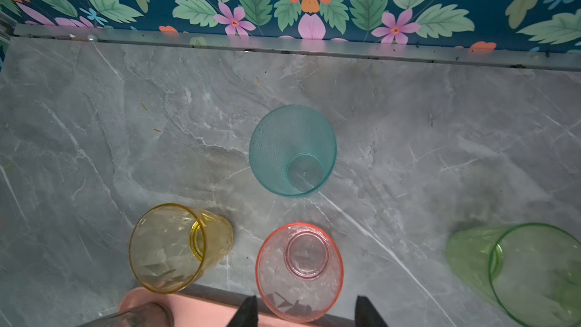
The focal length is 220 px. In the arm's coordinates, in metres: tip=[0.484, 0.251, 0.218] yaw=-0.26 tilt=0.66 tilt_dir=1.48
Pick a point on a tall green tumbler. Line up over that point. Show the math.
Tall green tumbler: pixel (505, 258)
Spot straight below the gripper: (319, 252)
Error right in the picture ~ 0.226 m
Error up in the picture ~ -0.005 m
Picture right, in the arm's axes = (cos(yaw), sin(yaw)) = (cos(-0.26), sin(-0.26)) = (0.966, -0.257)
Picture up, in the arm's axes = (-sin(yaw), cos(yaw)) = (0.257, 0.966)
Move = error right * picture right + error up * picture up = 0.226 * (0.966, -0.257) + (-0.005) * (0.257, 0.966) = (0.217, -0.063) m
New position = tip + move = (0.484, 0.251) + (0.217, -0.063) = (0.701, 0.188) m
Length of the move = sqrt(0.217**2 + (-0.063)**2) = 0.226 m
Lined up before the move (within 0.02 m)? 0.226 >= 0.02, so no
